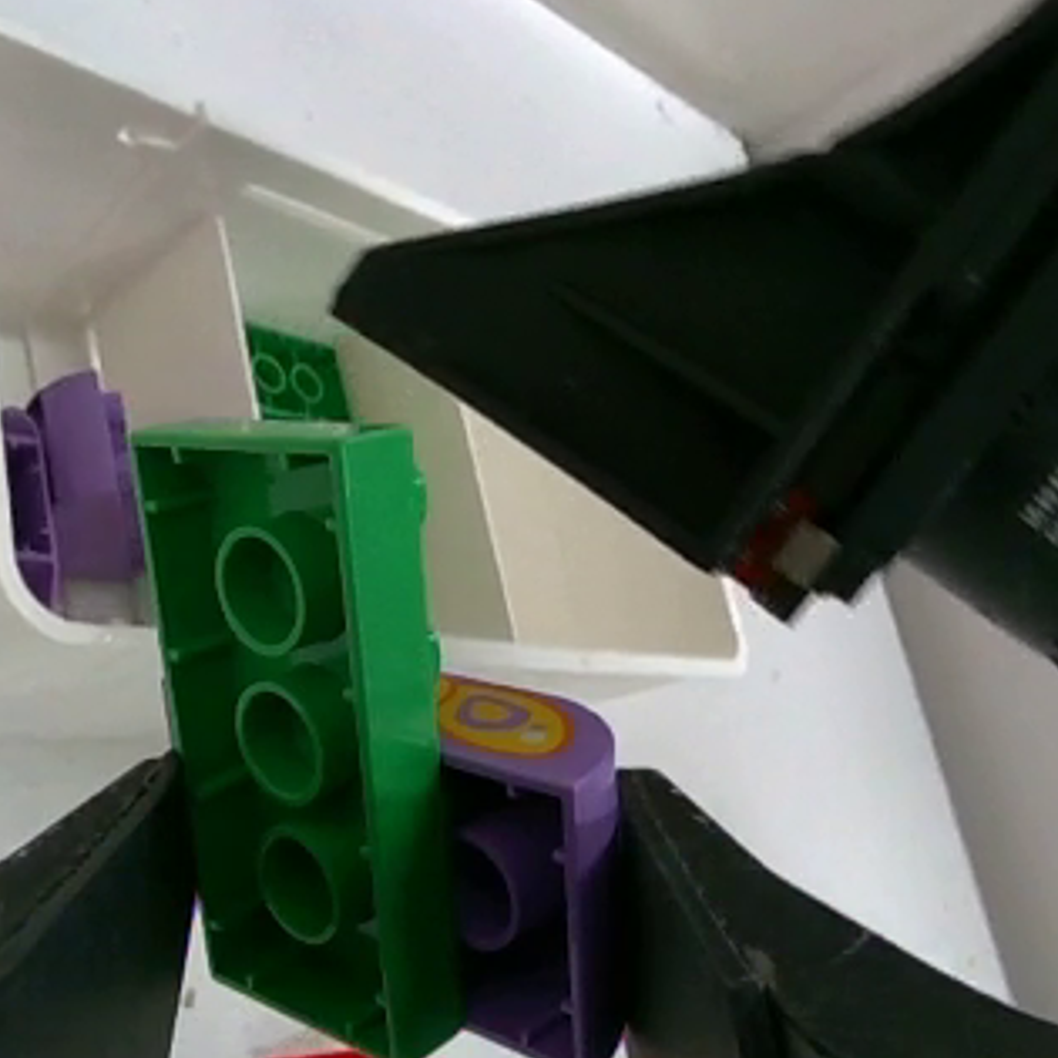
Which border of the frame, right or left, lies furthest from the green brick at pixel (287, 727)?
Right
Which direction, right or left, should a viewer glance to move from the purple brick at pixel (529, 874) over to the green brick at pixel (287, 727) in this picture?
Left
